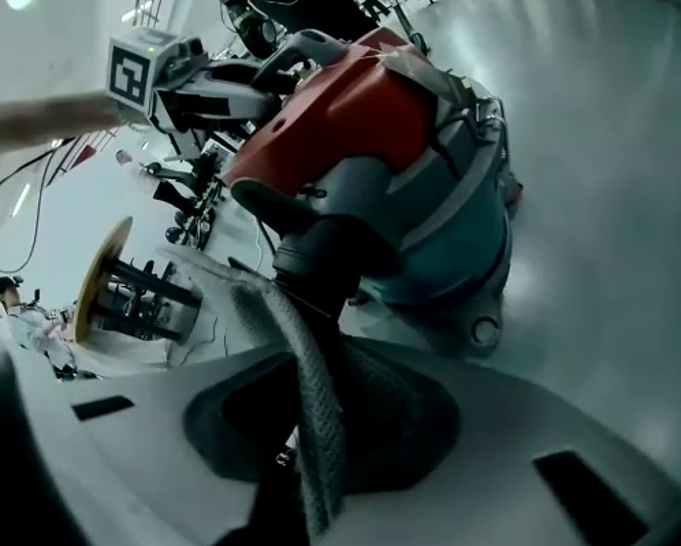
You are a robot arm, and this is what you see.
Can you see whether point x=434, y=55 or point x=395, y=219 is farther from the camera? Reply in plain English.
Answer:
Between point x=434, y=55 and point x=395, y=219, the one lying at greater depth is point x=434, y=55.
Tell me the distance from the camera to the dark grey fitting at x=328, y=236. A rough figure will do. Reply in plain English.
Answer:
The dark grey fitting at x=328, y=236 has a depth from the camera of 12 cm.
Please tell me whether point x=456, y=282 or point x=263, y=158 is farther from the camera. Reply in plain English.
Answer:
Comparing point x=263, y=158 and point x=456, y=282, the more distant object is point x=456, y=282.
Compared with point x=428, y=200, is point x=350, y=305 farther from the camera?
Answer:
yes
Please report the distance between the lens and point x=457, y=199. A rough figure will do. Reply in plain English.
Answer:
Along the camera's viewing axis, point x=457, y=199 is 13 cm out.
